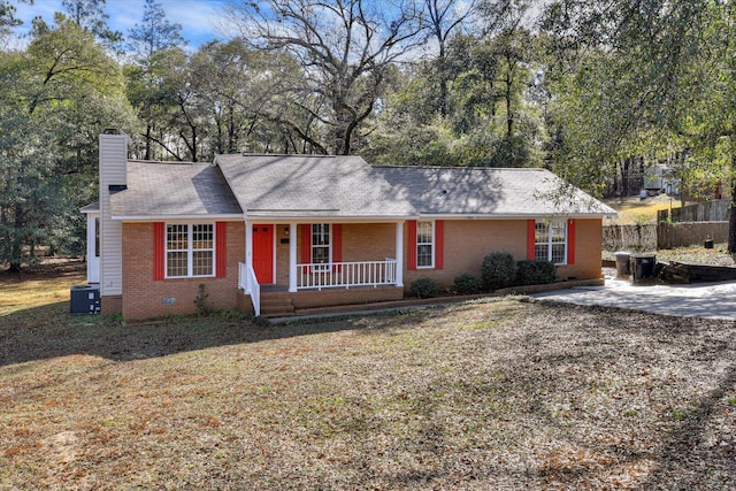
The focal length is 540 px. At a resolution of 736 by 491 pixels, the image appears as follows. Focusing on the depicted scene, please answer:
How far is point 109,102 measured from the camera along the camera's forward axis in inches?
1131

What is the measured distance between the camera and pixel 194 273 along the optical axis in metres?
14.6

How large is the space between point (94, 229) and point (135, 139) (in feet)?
52.7

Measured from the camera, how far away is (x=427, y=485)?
4852 mm

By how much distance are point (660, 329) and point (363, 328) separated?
240 inches

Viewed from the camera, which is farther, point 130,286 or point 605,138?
point 130,286

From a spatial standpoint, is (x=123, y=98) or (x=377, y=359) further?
(x=123, y=98)

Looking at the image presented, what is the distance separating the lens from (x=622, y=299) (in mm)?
13906

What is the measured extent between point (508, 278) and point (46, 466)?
14181 millimetres

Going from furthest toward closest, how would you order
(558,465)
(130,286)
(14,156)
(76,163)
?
(76,163)
(14,156)
(130,286)
(558,465)

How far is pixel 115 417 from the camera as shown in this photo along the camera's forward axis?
6.90 metres

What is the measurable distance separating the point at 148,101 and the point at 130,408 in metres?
30.8

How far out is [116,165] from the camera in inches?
595

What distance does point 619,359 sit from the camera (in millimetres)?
7824

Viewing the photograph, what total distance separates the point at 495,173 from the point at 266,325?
470 inches

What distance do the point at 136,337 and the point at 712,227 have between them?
86.0 feet

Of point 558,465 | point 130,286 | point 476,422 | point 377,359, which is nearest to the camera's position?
point 558,465

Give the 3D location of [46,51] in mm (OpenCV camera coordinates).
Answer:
(-17999, -10883, 30047)

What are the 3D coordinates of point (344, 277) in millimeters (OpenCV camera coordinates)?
(-726, 991, 16516)

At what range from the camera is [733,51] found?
9.18 meters

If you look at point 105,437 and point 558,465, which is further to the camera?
point 105,437

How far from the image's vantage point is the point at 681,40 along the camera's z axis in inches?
308

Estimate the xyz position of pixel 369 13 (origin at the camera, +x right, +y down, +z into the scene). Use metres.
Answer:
(0.09, -12.58, 29.06)
